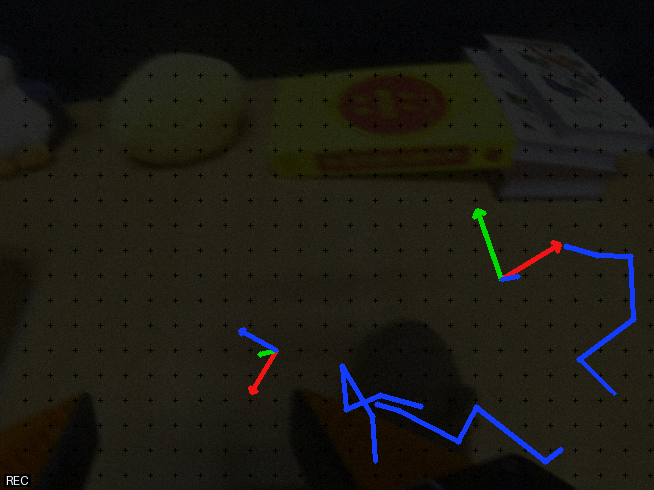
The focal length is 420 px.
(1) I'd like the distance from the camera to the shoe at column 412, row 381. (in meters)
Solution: Estimated at 0.255 meters.
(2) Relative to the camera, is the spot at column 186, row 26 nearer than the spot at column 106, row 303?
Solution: No
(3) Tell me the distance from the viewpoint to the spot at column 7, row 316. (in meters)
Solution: About 0.316 meters.
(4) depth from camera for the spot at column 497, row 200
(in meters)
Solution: 0.436 meters, roughly.
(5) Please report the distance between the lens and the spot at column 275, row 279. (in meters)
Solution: Somewhere near 0.381 meters.
